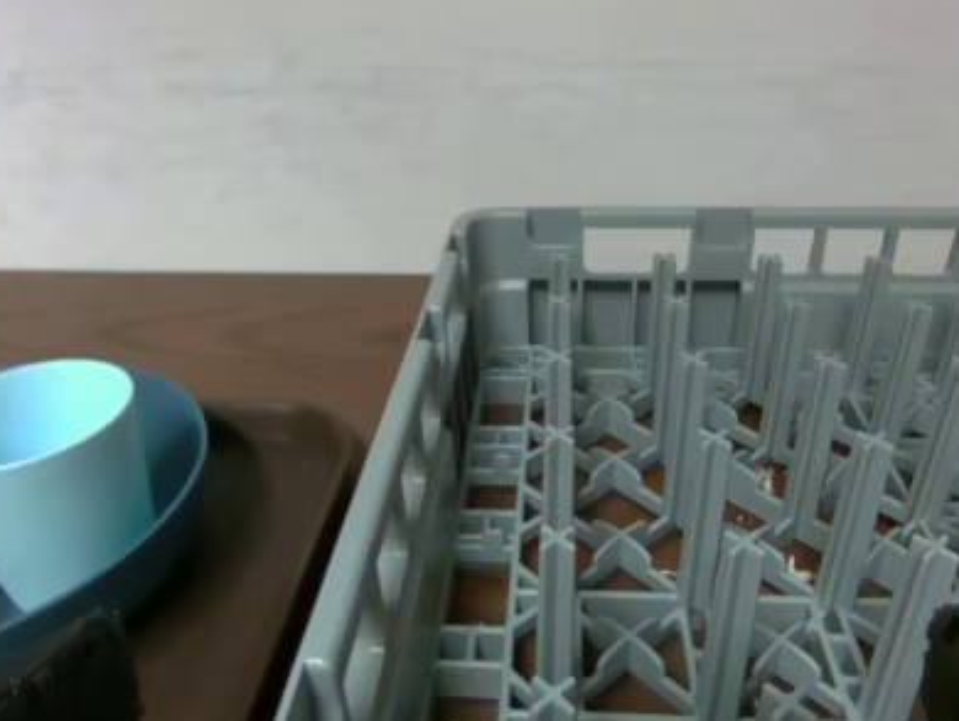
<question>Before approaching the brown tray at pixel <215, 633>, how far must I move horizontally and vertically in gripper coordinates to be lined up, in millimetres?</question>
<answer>120 mm left, 151 mm down.</answer>
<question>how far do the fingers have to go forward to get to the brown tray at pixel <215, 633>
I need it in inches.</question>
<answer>7.0 in.</answer>
